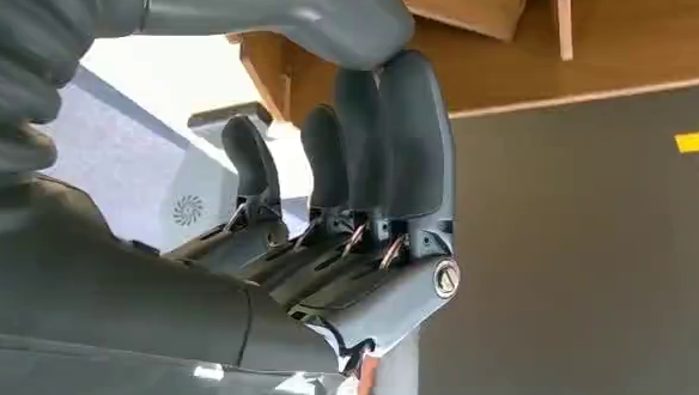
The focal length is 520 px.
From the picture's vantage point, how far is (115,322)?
0.076 metres

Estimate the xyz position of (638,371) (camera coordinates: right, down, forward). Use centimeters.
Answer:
(12.8, 7.7, 21.7)

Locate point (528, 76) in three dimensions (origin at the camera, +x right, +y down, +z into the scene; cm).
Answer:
(6.0, -4.1, 16.6)

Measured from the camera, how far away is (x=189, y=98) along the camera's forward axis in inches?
17.18

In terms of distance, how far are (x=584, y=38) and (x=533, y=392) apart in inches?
6.06

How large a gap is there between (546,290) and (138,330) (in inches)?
8.56

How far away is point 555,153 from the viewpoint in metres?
0.296

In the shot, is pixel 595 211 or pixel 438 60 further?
pixel 595 211

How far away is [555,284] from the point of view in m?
0.251

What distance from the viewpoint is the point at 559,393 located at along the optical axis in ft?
0.729

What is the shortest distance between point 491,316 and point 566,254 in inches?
2.04

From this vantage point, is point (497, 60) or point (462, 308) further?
point (462, 308)

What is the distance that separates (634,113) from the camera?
295mm

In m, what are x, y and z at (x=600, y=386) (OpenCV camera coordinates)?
(0.111, 0.083, 0.219)

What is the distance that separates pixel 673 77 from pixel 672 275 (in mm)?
127

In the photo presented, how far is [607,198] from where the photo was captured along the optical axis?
0.882ft

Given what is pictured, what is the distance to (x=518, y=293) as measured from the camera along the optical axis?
25.5 cm

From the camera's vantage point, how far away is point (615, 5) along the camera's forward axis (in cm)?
16.5

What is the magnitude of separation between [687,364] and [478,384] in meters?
0.093

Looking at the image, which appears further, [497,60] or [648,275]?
[648,275]

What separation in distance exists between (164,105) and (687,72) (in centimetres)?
39.5
